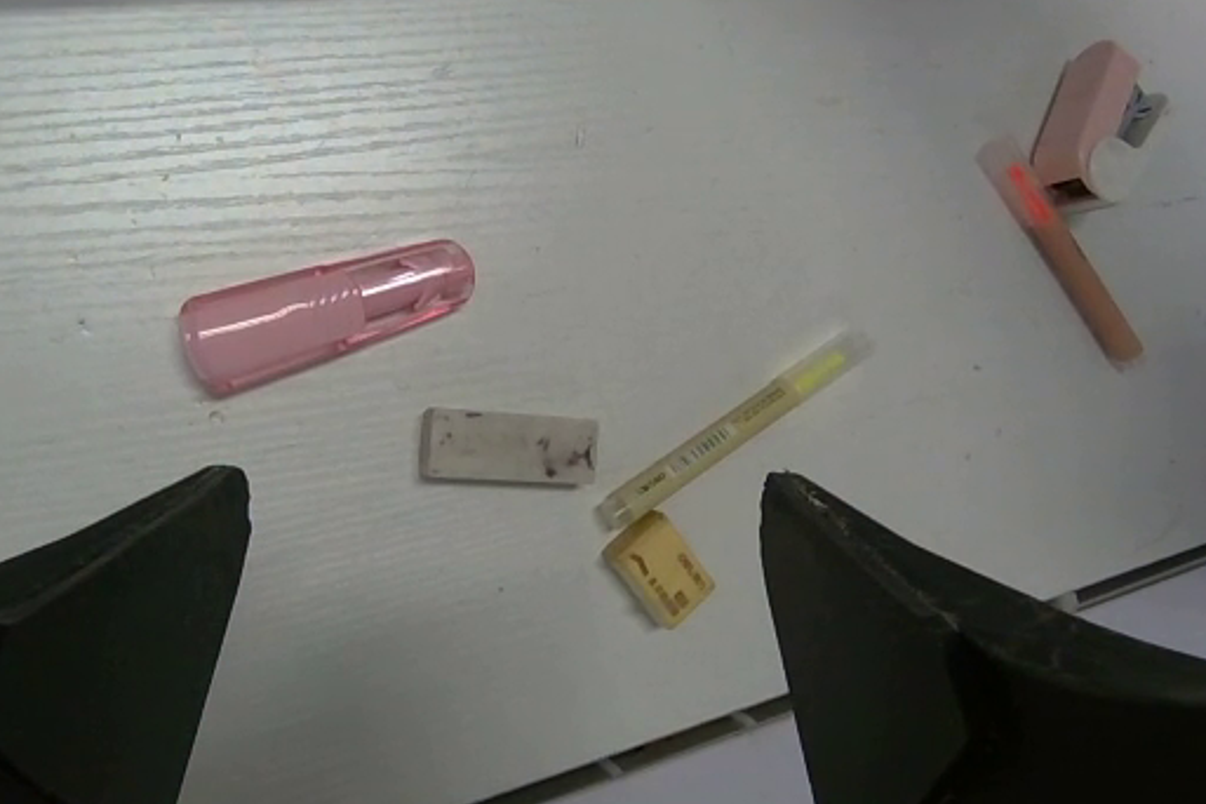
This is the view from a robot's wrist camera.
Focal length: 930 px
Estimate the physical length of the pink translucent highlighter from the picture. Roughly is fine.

0.09 m

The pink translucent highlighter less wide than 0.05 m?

yes

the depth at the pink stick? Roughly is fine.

0.37 m

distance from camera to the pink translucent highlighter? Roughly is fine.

0.26 m

